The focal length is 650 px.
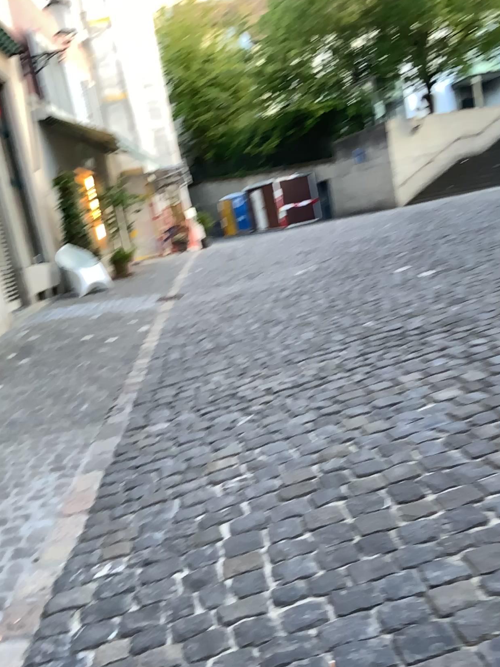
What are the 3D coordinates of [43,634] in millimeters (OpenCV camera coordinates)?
(-677, 986, 2148)

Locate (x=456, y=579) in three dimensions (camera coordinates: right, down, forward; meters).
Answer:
(0.61, 0.72, 1.89)

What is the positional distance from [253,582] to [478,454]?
106 centimetres

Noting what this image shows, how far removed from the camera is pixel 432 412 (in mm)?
3043

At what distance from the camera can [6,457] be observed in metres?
3.73

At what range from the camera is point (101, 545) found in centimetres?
260

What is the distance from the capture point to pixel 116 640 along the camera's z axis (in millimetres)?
2020

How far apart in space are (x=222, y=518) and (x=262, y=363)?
2054 mm

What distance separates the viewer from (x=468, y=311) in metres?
4.50

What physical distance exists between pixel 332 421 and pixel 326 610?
1388 millimetres

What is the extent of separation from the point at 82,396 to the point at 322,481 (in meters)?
2.50

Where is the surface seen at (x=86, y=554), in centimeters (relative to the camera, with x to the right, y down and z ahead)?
(-64, 87, 256)

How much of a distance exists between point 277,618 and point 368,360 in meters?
2.31

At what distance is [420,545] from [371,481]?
486mm

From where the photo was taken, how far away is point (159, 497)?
290cm

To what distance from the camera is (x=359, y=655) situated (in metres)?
1.70

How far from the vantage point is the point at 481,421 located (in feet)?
9.30

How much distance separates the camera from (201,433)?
3515 millimetres
